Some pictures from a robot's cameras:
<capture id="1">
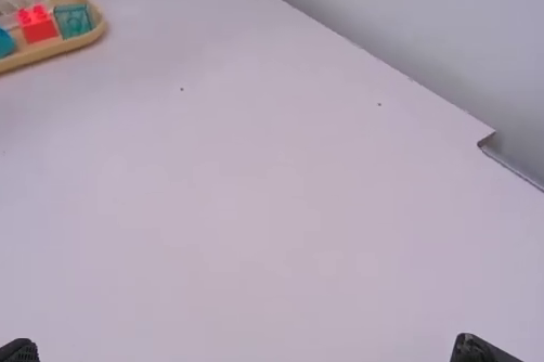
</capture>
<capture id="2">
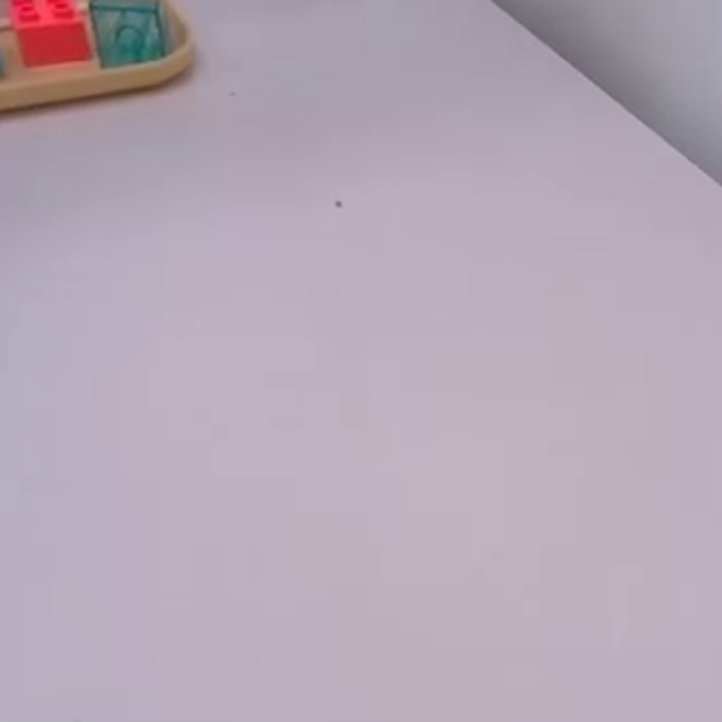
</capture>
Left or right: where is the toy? left
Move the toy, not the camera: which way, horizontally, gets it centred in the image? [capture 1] right
